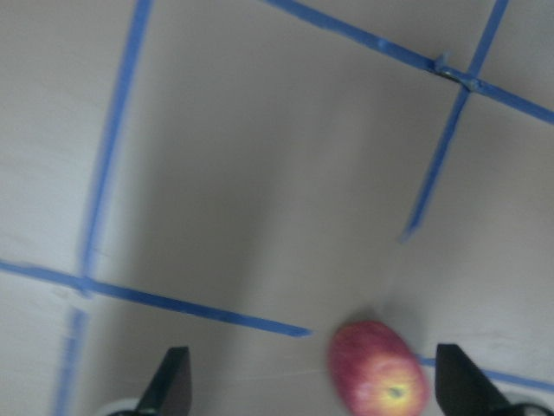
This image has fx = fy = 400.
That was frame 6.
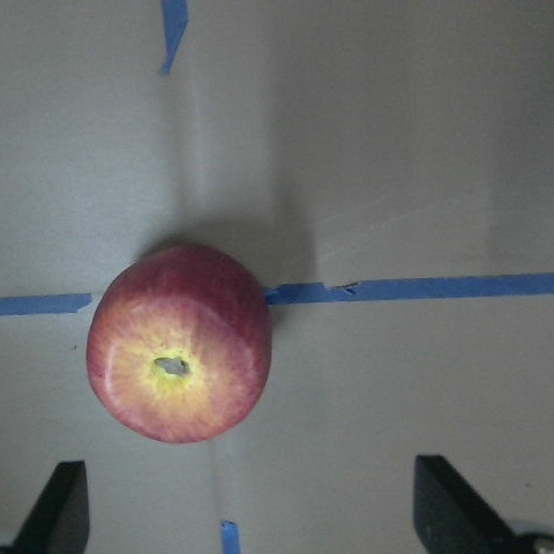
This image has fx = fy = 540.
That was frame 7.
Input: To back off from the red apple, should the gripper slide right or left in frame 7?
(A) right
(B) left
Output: A
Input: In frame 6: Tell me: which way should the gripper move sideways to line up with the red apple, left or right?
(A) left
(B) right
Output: B
